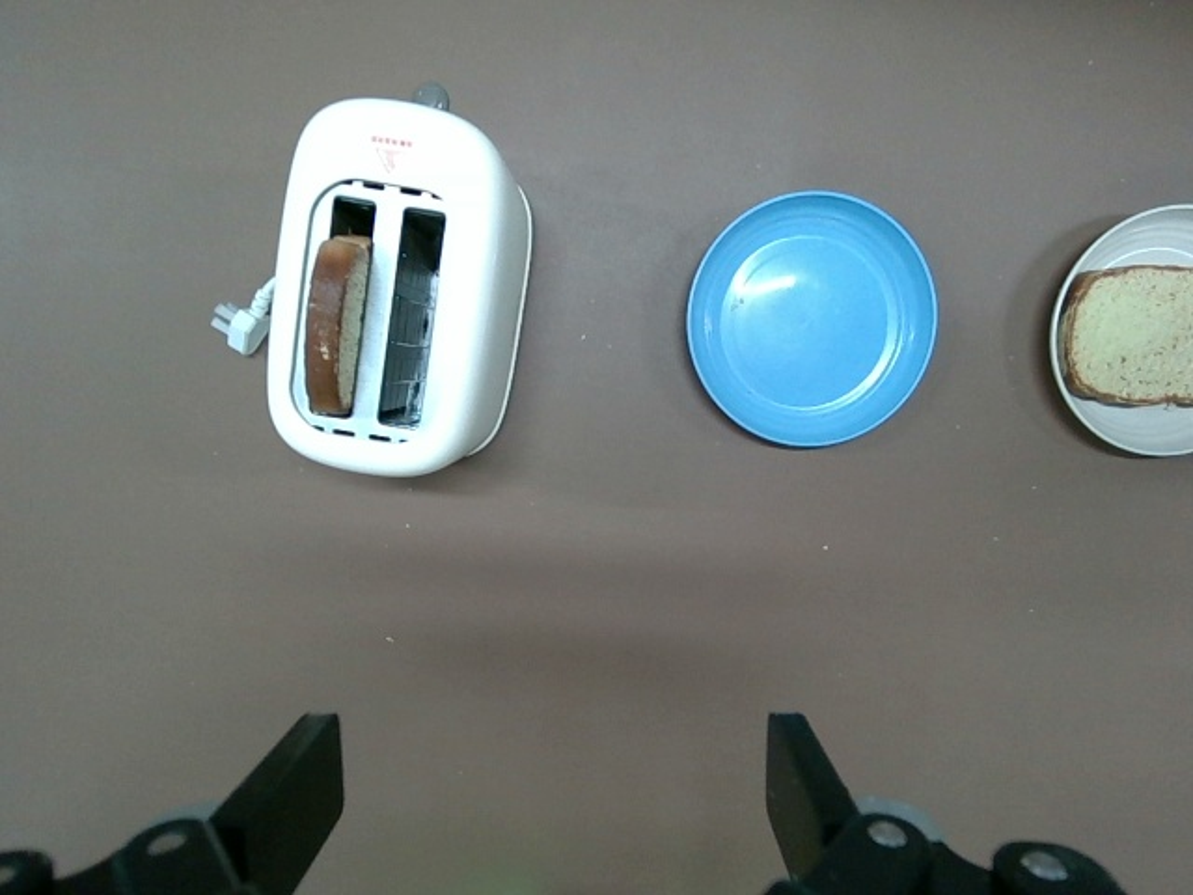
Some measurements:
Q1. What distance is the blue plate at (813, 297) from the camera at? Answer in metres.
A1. 0.581

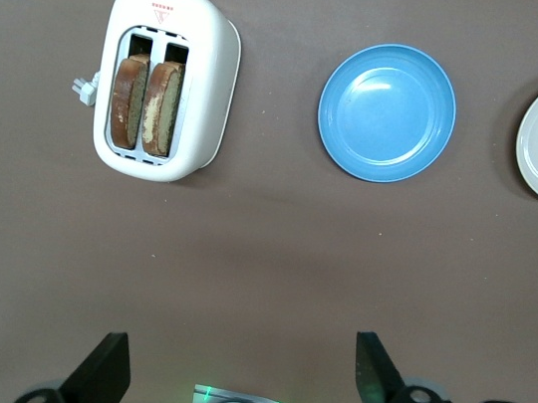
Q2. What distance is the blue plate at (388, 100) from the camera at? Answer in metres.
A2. 0.573

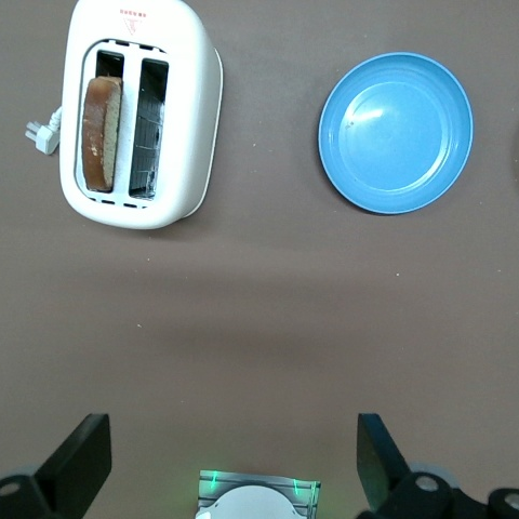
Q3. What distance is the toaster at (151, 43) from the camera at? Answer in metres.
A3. 0.381

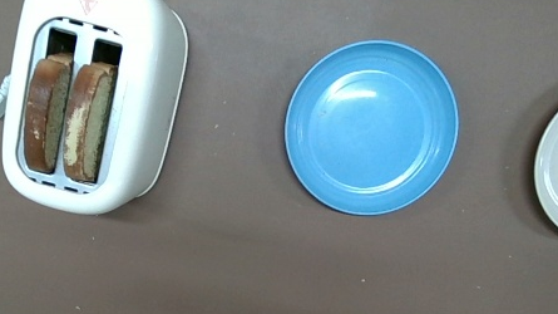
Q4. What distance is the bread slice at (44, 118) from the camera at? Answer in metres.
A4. 0.412

